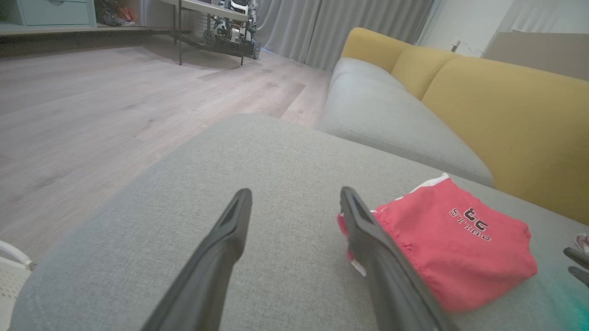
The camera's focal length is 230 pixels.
### How far away from the viewer does the garment seen at (451, 234) sit, in millimetres? A rough figure will do. Answer in JSON.
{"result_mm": 248}

### Depth to the spot at pixel (351, 91), please. Report lengths in millimetres. A rough figure will do. Answer in JSON.
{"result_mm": 1026}

### What's the distance to the spot at pixel (205, 94) from the camera position, in millimetres? A rough figure will do. Answer in JSON.
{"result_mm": 1472}

### Camera distance of the spot at pixel (377, 255), in millimetres? A rough figure will do. Answer in JSON.
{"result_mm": 71}

### I want to know how far the spot at pixel (430, 14) is from the camera. Report lengths in millimetres. A rough figure will do. Answer in JSON.
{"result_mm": 2914}

### Tell me how far it is between the spot at pixel (351, 91) and the garment seen at (451, 234). Report lengths in millimetres. A rough figure will do. Answer in JSON.
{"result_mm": 904}

### Report the point-to-point distance between the spot at pixel (88, 54) and the spot at pixel (274, 210). Report lengths in millimetres. A rough figure will do. Answer in JSON.
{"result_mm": 2098}

